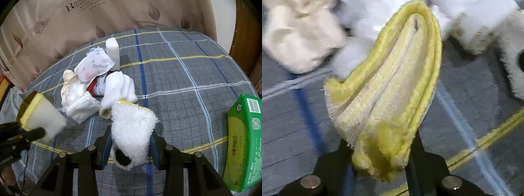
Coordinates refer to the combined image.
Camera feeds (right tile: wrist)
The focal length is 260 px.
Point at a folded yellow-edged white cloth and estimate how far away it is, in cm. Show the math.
Pixel: (389, 83)
Edges: (351, 158), (413, 0)
Span in pixels = sqrt((413 - 351)**2 + (158 - 0)**2) = 170 px
True span ~ 6.8 cm
Depth = focal length * true span / span in pixels = 260 * 6.8 / 170 = 10.4 cm
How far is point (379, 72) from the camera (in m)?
0.096
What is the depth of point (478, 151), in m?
0.181
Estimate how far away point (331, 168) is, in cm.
8.6
